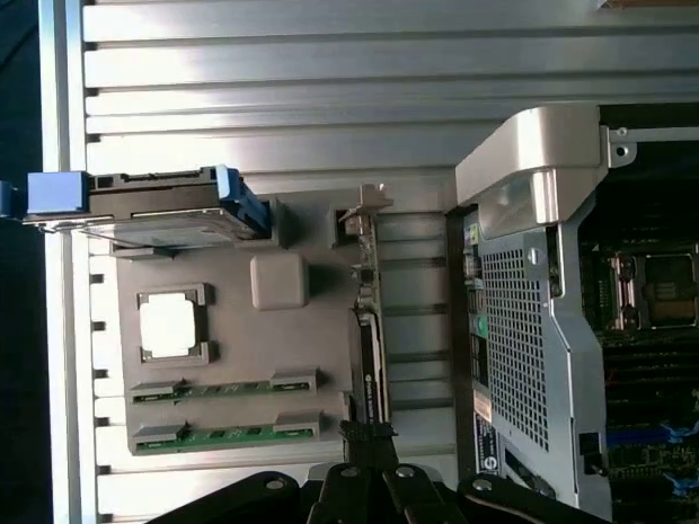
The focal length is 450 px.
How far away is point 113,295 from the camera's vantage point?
14.53 inches

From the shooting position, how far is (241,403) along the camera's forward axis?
36.1 centimetres

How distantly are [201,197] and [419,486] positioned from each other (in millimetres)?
172

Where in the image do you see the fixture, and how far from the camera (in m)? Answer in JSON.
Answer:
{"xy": [313, 364], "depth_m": 0.363}

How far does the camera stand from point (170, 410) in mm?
359

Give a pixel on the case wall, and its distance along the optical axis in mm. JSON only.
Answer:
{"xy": [528, 329], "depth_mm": 253}

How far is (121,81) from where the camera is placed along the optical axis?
0.380 meters

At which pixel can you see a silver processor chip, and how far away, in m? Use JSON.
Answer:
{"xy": [171, 327], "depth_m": 0.348}

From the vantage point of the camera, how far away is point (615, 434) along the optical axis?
35.4cm

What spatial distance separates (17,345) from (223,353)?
1.161 meters

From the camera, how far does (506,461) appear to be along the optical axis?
0.346 m

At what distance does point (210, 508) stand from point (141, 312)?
295mm

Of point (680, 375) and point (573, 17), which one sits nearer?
point (680, 375)

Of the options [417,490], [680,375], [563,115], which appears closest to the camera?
[417,490]

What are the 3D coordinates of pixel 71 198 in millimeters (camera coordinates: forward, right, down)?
(213, -135, -31)

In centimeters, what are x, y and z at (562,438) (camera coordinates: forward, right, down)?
(21.9, 10.6, 8.8)

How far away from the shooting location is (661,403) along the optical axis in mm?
363

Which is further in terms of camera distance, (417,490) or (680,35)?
(680,35)

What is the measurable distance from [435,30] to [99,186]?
1.027 ft

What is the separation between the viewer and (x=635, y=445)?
1.184 feet
